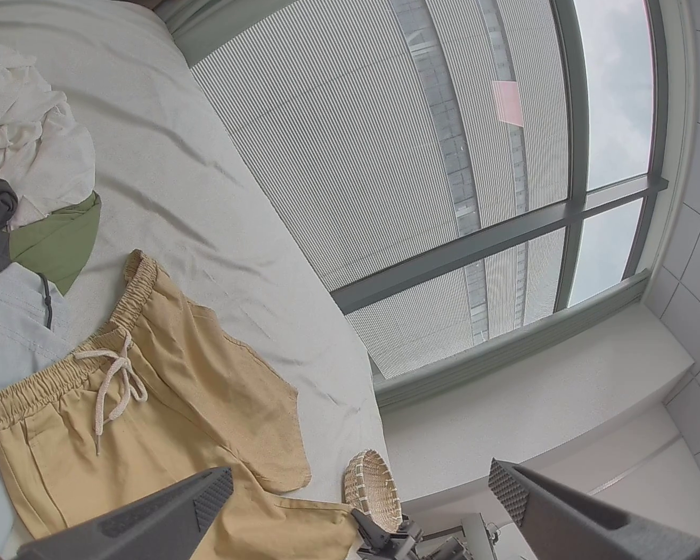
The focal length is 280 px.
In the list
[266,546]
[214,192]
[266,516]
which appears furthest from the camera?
[214,192]

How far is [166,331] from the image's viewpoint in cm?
29.6

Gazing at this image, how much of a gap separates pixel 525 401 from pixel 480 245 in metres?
1.29

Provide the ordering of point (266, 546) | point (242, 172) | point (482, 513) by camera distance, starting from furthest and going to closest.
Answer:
point (482, 513) → point (242, 172) → point (266, 546)

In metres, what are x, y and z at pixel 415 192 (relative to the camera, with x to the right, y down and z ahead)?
(0.326, -0.450, 1.379)

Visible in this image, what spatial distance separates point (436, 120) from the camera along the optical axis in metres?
1.18

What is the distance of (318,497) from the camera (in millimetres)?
477

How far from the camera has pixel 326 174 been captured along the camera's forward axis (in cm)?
126.7

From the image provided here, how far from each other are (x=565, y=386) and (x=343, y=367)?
1865mm

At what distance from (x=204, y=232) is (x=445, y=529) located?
278.8cm

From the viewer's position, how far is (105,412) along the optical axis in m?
0.20

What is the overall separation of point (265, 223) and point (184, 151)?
1.294 feet

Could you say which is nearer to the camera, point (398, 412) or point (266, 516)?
point (266, 516)

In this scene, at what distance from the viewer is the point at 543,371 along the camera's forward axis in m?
1.85

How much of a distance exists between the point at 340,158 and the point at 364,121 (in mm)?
198

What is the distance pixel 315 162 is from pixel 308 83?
1.104 ft

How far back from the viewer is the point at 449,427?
1.85m

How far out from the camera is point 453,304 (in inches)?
68.66

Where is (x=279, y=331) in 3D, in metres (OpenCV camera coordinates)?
(-0.182, 0.130, 0.687)

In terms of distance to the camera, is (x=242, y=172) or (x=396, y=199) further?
(x=396, y=199)

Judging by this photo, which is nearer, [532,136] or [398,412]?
[532,136]

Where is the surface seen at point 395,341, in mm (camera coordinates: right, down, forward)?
(317, 420, 1860)

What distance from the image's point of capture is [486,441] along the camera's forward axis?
166.1 cm
